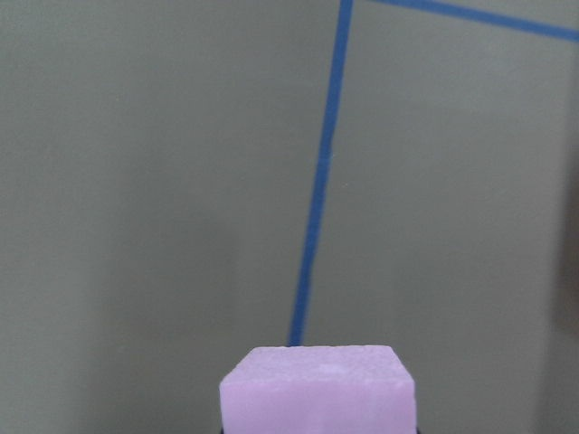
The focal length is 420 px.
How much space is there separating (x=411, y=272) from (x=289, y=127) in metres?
0.141

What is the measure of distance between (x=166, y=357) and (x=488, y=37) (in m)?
0.346

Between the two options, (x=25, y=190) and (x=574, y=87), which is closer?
(x=25, y=190)

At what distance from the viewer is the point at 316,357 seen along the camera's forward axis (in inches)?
5.74

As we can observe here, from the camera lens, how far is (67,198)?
0.296 meters

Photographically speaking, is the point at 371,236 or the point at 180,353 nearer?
the point at 180,353

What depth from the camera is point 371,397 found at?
4.72 inches

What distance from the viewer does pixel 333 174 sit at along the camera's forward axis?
0.315 meters

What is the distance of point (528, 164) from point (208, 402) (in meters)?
0.300

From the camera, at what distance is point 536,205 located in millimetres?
326

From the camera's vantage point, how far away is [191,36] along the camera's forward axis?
313 mm

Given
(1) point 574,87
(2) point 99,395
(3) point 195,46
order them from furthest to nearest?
(1) point 574,87
(3) point 195,46
(2) point 99,395

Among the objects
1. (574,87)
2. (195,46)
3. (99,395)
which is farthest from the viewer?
(574,87)

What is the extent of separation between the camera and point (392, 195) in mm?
318

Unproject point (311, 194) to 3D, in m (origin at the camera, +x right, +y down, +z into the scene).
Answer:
(0.017, -0.018, 0.312)

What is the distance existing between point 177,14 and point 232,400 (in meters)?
0.288

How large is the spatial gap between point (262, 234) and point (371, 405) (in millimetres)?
195

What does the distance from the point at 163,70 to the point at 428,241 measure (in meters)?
0.235

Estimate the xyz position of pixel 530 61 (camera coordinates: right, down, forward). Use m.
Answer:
(0.194, -0.126, 0.336)

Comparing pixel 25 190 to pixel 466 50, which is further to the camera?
pixel 466 50

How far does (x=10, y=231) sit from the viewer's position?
0.952ft

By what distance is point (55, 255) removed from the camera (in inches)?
11.47

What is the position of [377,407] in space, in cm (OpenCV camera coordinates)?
(2.5, 5.4, 12.0)
